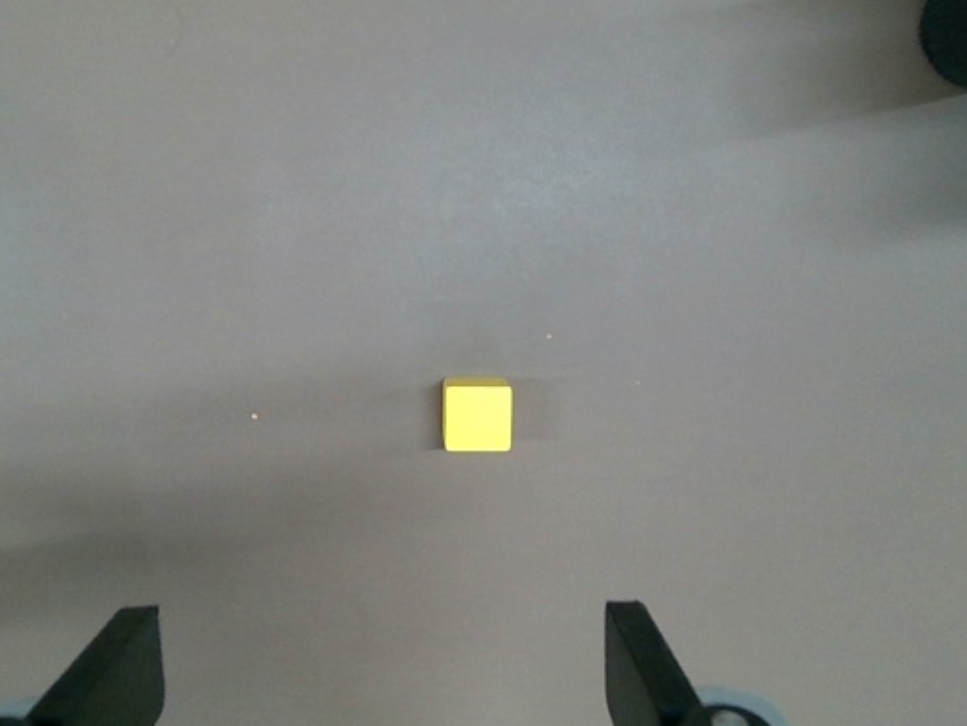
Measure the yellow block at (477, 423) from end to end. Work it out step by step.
Physical size ≈ 5.7 cm
Edge pixels: (477, 377), (477, 451)
Apparent size = 451 - 377 = 74 px
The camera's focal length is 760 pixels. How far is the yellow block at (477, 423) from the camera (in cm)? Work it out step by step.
Distance from the camera = focal length * physical size / apparent size = 760 * 5.7 / 74 = 58.5 cm
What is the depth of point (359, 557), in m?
0.623
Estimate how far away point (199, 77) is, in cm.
57.9
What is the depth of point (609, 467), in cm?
61.7
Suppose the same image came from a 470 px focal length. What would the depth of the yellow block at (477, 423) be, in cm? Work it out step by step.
Distance from the camera = focal length * physical size / apparent size = 470 * 5.7 / 74 = 36.2 cm
